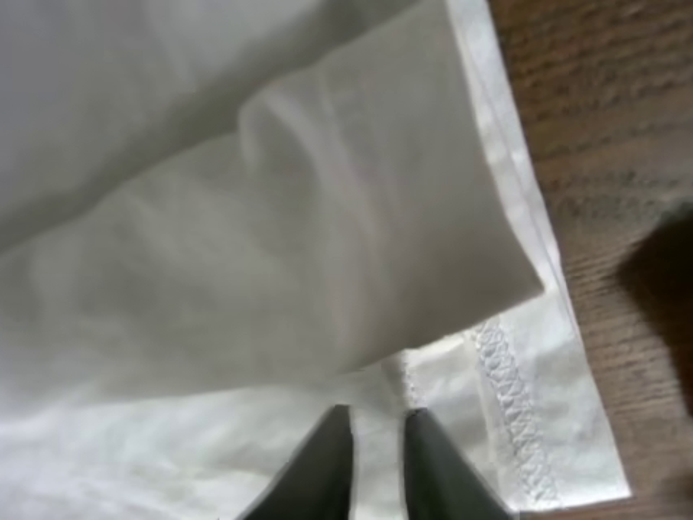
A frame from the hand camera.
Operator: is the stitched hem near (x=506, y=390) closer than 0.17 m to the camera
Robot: Yes.
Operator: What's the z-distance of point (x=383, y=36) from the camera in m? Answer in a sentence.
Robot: The camera is 0.082 m from point (x=383, y=36).
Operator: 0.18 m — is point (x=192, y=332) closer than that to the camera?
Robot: Yes.
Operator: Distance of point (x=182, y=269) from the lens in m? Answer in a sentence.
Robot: The camera is 0.110 m from point (x=182, y=269).
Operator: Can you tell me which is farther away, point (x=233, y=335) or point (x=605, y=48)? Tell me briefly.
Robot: Looks like point (x=233, y=335).
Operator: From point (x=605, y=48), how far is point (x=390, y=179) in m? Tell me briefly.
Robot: Approximately 0.043 m.
